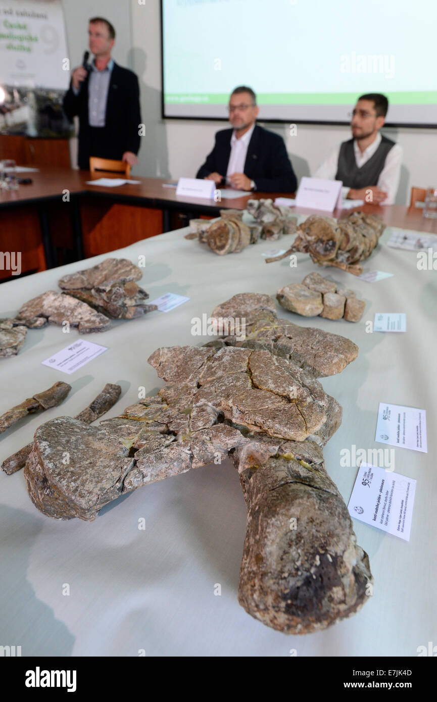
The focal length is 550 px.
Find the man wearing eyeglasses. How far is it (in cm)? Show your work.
Position in the image: (366, 156)
Edges: (363, 199), (370, 93)
Apparent size = √((370 - 363)² + (199 - 93)²) = 106 px
Actual size ≈ 54.9 cm
Distance from the camera = focal length × actual size / apparent size = 550 × 54.9 / 106 = 284.9 cm
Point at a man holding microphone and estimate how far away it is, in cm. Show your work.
Position in the image: (104, 101)
Edges: (95, 17), (109, 157)
Apparent size = √((109 - 95)² + (157 - 17)²) = 141 px
Actual size ≈ 87.5 cm
Distance from the camera = focal length × actual size / apparent size = 550 × 87.5 / 141 = 341.3 cm
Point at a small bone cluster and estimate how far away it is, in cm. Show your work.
Position in the image: (337, 240)
Edges: (265, 259), (382, 232)
Apparent size = √((382 - 265)² + (259 - 232)²) = 120 px
Actual size ≈ 37.4 cm
Distance from the camera = focal length × actual size / apparent size = 550 × 37.4 / 120 = 171.4 cm
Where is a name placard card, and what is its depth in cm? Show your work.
Position in the image: (319, 194)
Edges: (296, 193), (341, 195)
Apparent size = √((341 - 296)² + (195 - 193)²) = 45 px
Actual size ≈ 18.9 cm
Distance from the camera = focal length × actual size / apparent size = 550 × 18.9 / 45 = 231.0 cm
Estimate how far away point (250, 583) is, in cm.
80.2
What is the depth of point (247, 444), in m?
0.927
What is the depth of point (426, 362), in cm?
126.9
